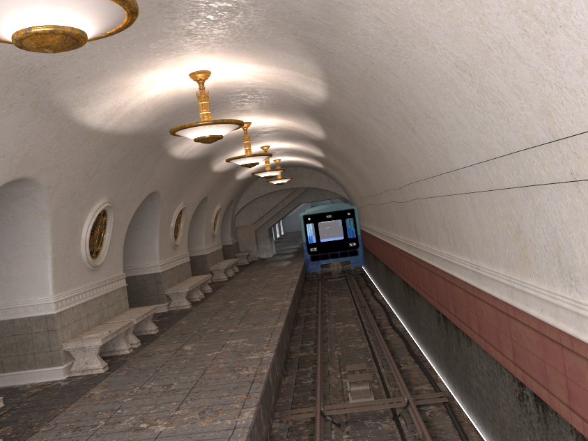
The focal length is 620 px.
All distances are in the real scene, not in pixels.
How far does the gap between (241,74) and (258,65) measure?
74cm

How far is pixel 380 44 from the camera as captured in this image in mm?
4917

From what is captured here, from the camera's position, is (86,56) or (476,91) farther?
(86,56)

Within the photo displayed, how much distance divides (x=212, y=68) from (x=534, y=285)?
5.20 metres

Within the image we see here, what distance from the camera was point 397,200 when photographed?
438 inches

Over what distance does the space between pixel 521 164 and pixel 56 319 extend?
289 inches

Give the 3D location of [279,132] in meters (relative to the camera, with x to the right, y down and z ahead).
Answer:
(-0.36, -2.13, 14.85)

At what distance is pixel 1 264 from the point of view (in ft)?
29.8

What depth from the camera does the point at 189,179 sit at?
1599 cm

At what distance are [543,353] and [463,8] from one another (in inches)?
106

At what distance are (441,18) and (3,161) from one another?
209 inches

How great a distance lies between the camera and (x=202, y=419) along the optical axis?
20.9 feet

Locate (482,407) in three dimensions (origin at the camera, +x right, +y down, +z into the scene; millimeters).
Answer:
(2256, 2244, 7442)

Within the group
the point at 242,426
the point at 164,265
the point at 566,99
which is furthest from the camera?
the point at 164,265

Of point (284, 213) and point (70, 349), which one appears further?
point (284, 213)

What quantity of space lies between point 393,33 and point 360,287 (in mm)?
18027

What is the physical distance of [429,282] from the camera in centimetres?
951

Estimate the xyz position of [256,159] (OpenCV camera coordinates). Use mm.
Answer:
(-793, -1266, 12875)

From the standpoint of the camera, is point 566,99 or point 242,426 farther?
point 242,426

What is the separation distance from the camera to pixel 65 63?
624 centimetres

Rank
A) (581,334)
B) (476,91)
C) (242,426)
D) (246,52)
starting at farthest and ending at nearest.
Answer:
(246,52) → (242,426) → (476,91) → (581,334)

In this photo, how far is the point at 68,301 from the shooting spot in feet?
31.5

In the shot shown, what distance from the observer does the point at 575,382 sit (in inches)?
160
